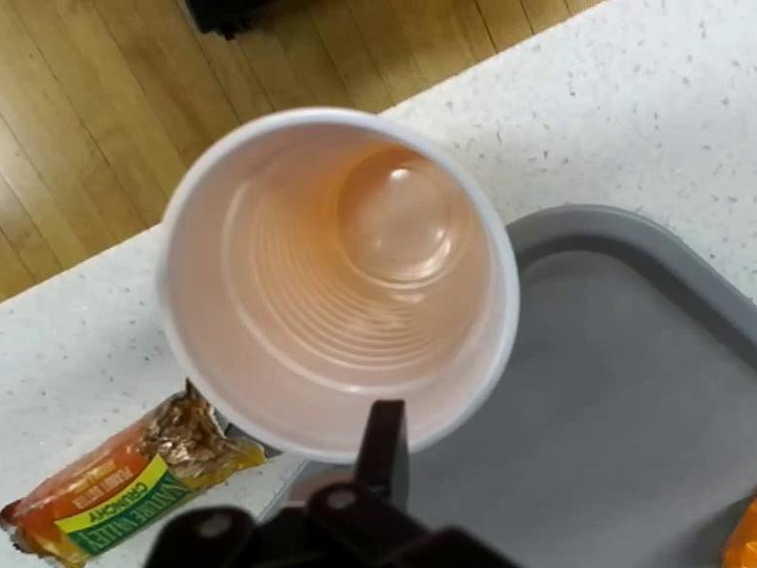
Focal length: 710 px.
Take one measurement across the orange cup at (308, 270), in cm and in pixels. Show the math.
True span ~ 9.1 cm
Opposite edges: (175, 191), (495, 383)
Span in the image = sqrt((495 - 175)**2 + (383 - 191)**2) = 373 px
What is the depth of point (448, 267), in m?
0.283
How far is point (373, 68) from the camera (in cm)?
110.5
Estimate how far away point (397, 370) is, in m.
0.231
